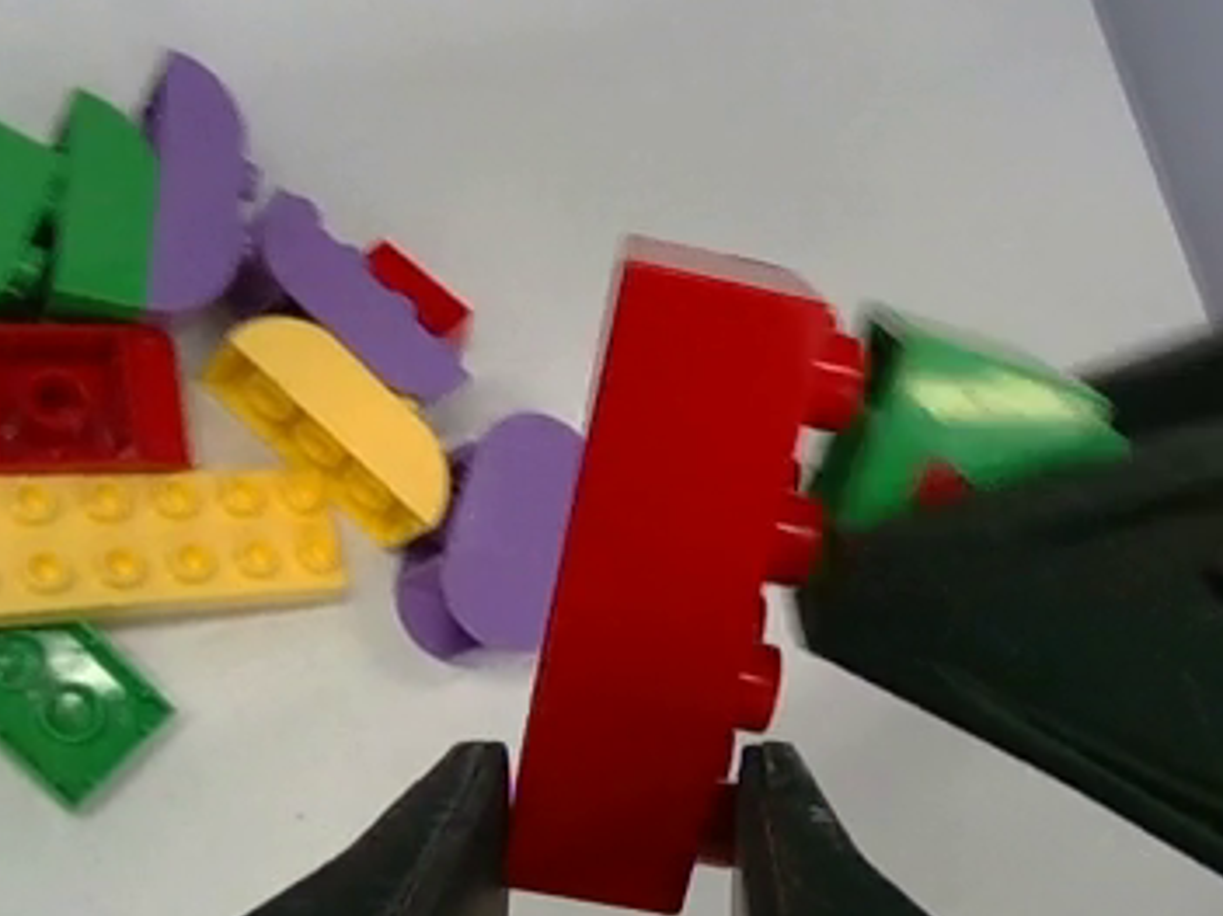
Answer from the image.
If the robot picked up the green lego brick at x=54, y=691, which way would it have to carry it in the image to reach the small green brick at x=106, y=203, down or up?
1: down
2: up
2
Is the small green brick at x=106, y=203 small enough across to fit between gripper fingers set to 2 in?
1: No
2: Yes
2
